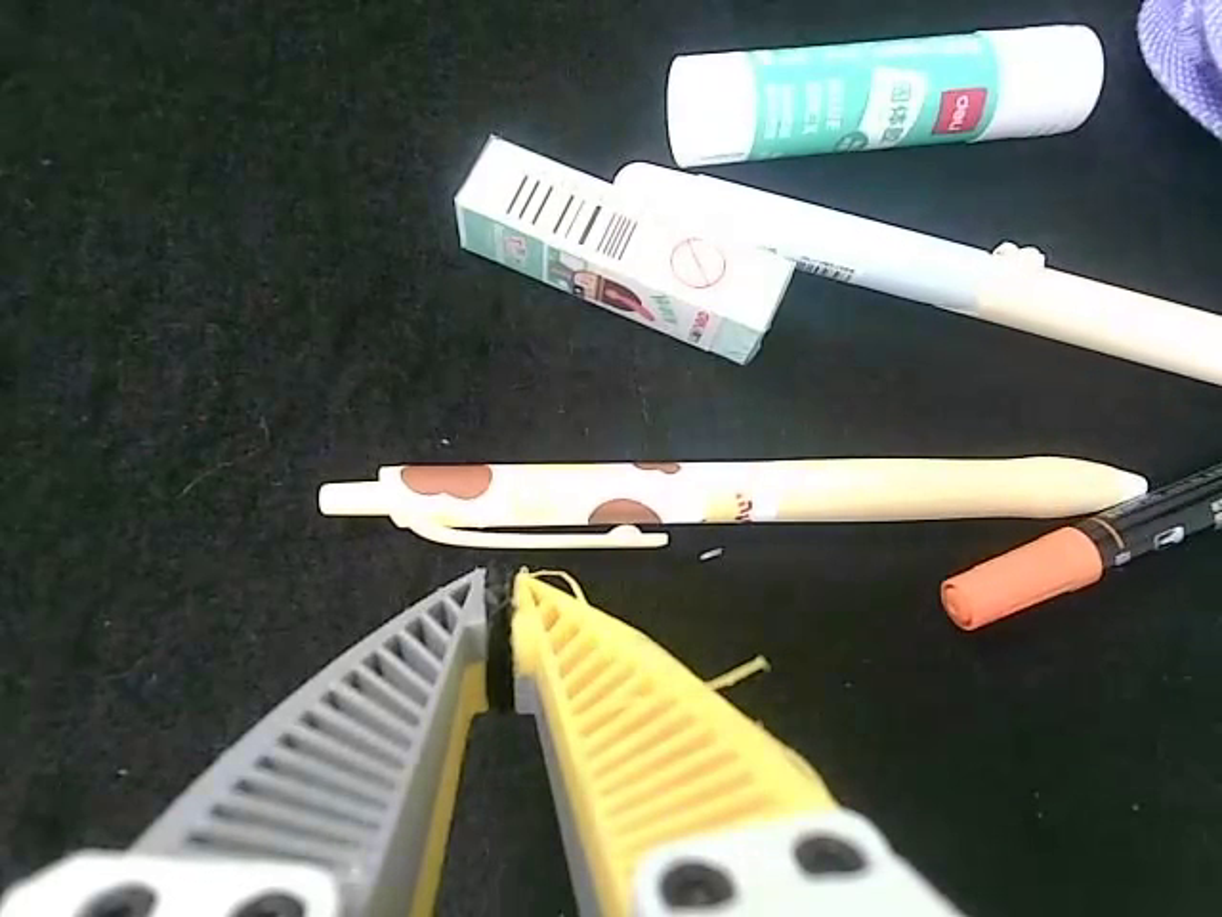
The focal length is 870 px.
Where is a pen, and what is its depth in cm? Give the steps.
Pixel: (764, 490)
Edge pixels: (319, 509), (1142, 497)
Apparent size = sqrt((1142 - 319)^2 + (509 - 497)^2) = 823 px
Actual size: about 15.1 cm
Depth = focal length * actual size / apparent size = 870 * 15.1 / 823 = 16.0 cm
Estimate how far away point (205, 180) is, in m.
0.178
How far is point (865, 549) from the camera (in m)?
0.161
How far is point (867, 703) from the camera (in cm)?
15.4
